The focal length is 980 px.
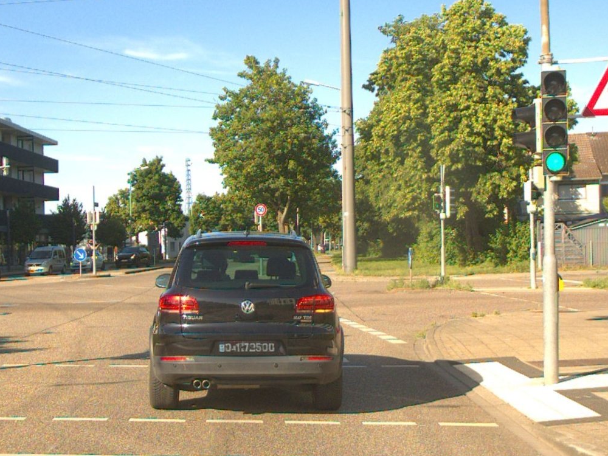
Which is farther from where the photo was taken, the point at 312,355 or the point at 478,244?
the point at 478,244

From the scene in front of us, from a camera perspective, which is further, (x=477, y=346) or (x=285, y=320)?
(x=477, y=346)

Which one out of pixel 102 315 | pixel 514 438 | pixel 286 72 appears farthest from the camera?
pixel 286 72

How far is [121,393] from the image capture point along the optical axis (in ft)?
33.7

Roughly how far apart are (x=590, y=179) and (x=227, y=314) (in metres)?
56.6

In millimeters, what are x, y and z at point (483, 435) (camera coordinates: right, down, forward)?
(1506, 1659, 8292)

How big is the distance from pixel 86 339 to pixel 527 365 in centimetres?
742

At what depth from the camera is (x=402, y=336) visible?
54.6ft

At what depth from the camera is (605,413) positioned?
8.92 meters

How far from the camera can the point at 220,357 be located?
8457mm

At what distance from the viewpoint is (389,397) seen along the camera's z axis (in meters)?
10.2

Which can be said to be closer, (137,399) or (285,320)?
(285,320)

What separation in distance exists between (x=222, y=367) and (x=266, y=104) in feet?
168

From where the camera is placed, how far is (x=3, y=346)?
15.0m

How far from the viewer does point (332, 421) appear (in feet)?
28.7

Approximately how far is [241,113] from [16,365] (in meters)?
48.5

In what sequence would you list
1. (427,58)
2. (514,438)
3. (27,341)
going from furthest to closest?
1. (427,58)
2. (27,341)
3. (514,438)

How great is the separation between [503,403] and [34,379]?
17.5 feet

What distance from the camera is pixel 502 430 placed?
333 inches

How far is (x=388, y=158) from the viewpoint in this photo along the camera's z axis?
142 ft

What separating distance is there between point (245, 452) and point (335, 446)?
27.9 inches

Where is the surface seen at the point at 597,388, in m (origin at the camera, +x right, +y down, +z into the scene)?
(3.05, 1.59, 10.29)

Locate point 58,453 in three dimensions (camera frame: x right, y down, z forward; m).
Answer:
(-1.83, 1.60, 7.22)
